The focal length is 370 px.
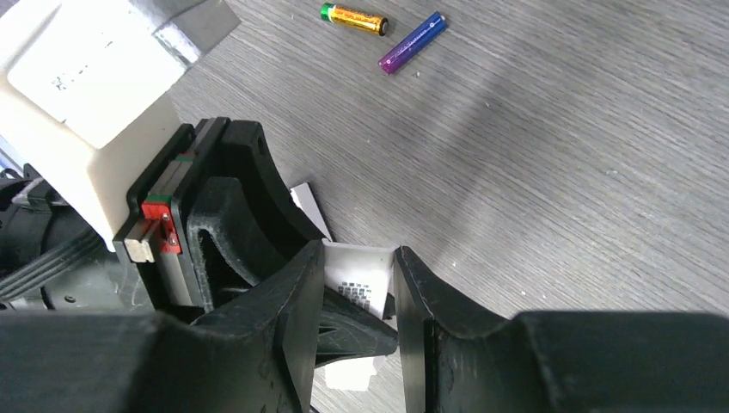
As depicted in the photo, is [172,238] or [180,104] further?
[180,104]

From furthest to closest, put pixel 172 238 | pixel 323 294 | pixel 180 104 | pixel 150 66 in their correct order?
pixel 180 104 > pixel 323 294 > pixel 172 238 > pixel 150 66

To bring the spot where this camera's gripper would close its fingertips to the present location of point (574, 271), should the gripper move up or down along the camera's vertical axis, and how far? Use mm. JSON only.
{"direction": "down", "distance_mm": 20}

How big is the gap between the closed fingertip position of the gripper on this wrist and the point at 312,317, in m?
0.04

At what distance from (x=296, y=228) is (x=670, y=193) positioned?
0.18m

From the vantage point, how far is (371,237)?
0.27m

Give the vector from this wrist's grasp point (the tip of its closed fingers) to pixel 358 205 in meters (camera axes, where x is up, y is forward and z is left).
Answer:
(0.019, 0.116, 0.003)

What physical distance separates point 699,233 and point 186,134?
239 mm

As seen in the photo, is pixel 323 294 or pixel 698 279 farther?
pixel 698 279

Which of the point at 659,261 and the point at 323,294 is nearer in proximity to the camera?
the point at 323,294

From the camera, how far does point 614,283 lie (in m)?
0.20

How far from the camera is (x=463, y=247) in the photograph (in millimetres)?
238

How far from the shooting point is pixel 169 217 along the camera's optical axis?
112mm

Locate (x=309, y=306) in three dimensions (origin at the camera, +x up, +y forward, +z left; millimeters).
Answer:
(-29, 109, 17)

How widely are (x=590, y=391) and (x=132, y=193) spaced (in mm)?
125

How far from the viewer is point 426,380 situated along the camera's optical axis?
2.95 inches

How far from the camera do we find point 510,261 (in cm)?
22.7

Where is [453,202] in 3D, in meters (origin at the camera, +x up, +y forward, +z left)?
(0.003, 0.233, -0.054)

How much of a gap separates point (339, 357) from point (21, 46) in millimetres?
160

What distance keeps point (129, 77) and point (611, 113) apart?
0.20 m

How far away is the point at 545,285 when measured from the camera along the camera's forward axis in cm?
22.2

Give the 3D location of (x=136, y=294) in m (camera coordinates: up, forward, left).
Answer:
(-0.029, 0.122, 0.077)

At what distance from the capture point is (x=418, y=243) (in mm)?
252

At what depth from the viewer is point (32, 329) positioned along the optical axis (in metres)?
0.03

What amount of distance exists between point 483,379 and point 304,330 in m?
0.06

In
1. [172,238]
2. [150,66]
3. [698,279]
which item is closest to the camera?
[150,66]

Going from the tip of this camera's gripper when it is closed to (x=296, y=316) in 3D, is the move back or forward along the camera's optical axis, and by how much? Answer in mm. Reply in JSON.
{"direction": "back", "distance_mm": 61}
